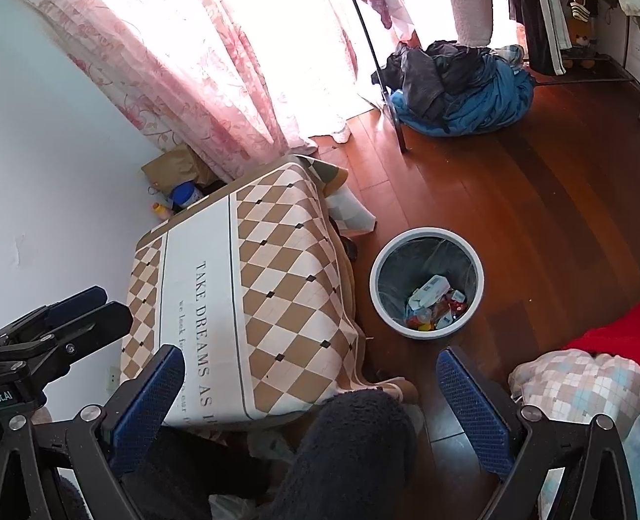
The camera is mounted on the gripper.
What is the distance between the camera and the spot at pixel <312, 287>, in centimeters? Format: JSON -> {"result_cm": 51.6}
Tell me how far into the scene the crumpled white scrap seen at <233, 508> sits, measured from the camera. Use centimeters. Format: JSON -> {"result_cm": 64.8}
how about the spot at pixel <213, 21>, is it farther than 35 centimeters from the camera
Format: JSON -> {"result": true}
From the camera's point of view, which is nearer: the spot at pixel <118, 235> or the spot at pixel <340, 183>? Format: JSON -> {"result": "spot at pixel <340, 183>"}
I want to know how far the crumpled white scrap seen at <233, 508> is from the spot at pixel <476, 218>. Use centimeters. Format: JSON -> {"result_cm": 117.6}
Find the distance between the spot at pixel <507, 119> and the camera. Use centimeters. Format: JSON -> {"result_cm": 91.4}
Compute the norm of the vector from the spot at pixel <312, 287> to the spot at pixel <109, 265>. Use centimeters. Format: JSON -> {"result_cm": 96.3}
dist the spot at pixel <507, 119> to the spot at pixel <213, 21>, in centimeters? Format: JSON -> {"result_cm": 111.0}
